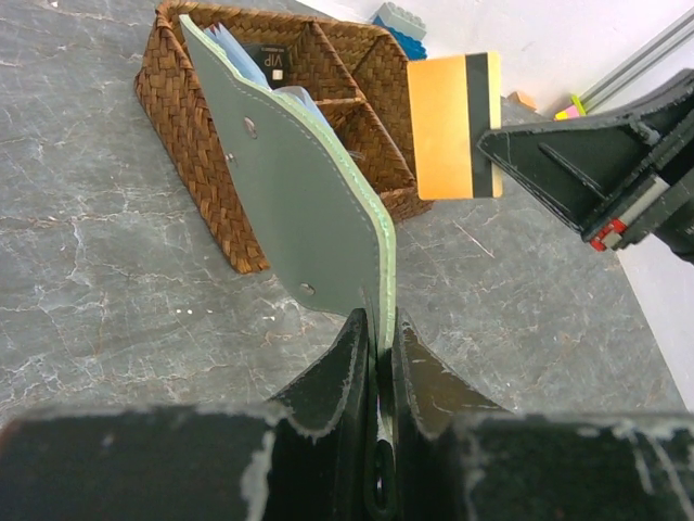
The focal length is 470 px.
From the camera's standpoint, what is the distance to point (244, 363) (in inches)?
13.11

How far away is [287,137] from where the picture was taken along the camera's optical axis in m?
0.147

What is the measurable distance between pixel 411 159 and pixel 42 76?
0.340 meters

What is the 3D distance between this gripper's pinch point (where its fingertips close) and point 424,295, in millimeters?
319

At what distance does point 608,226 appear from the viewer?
24.1cm

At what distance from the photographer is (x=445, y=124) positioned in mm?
282

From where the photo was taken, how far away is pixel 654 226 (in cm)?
23.1

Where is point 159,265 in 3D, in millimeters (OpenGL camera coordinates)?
(-128, -3, -334)

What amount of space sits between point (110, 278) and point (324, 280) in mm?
200

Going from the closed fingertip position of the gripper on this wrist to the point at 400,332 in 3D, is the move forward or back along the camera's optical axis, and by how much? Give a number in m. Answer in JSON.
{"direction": "back", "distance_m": 0.029}

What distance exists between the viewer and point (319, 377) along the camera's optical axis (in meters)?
0.093

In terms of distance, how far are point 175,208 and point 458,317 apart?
28.2 cm

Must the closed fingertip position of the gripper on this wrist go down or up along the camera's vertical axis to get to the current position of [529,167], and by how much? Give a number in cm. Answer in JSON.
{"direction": "up", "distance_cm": 7.4}

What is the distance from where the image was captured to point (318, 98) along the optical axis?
1.500 feet

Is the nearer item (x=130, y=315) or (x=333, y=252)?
(x=333, y=252)

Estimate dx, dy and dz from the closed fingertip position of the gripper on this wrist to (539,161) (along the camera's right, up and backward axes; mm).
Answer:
(101, 77, -115)

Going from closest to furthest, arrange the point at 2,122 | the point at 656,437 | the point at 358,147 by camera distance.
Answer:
the point at 656,437 < the point at 2,122 < the point at 358,147

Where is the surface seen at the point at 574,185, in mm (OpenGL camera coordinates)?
(132, 44, -261)

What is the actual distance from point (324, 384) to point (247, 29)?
1.289 ft

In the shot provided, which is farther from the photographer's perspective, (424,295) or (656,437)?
(424,295)

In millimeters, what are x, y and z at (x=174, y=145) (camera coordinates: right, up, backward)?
(-130, 87, -366)

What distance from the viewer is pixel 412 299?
44.9cm

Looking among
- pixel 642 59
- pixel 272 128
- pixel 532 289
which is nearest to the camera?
pixel 272 128

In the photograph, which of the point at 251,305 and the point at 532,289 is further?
the point at 532,289

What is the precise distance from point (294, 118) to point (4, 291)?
0.770 feet

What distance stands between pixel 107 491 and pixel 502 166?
27.4cm

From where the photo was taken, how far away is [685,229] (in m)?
0.236
